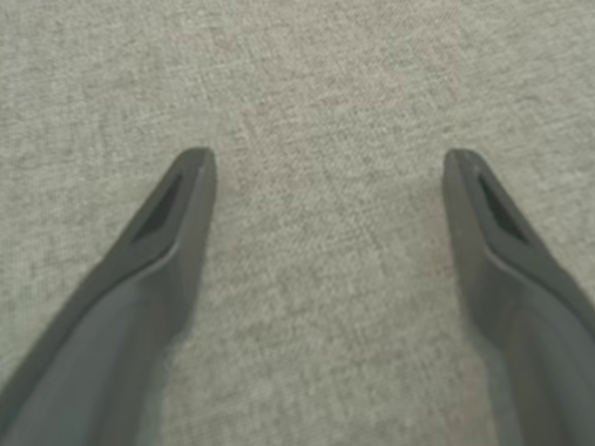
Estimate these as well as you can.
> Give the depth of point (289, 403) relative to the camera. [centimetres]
8.6
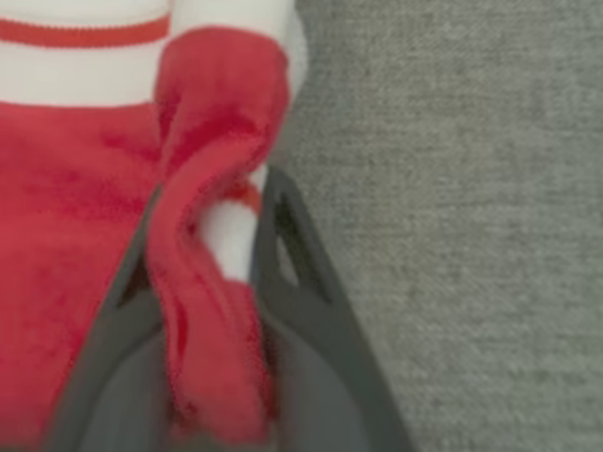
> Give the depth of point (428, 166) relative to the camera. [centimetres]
12.3
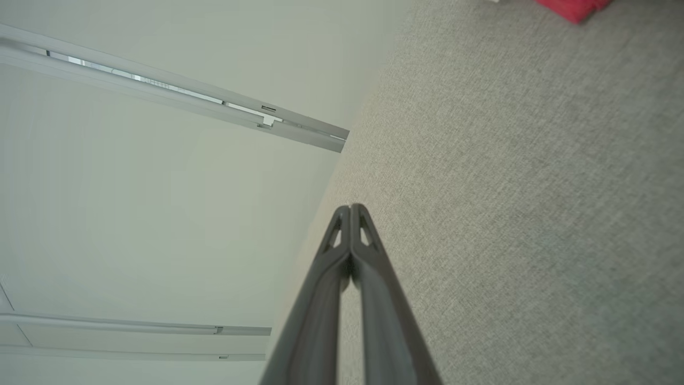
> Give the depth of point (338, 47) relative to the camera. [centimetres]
63.0
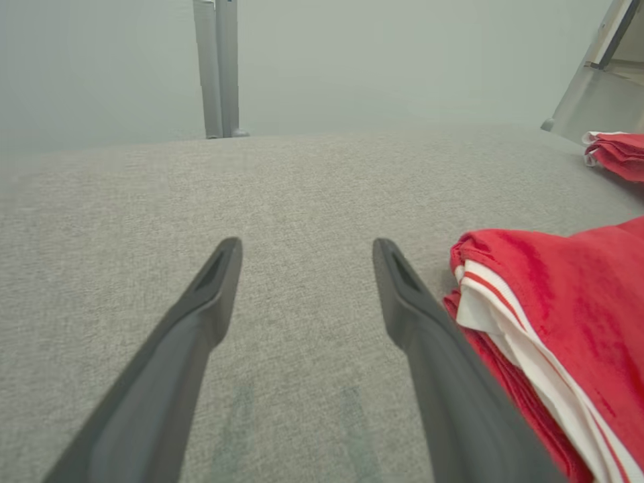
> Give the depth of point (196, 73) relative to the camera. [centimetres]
56.7
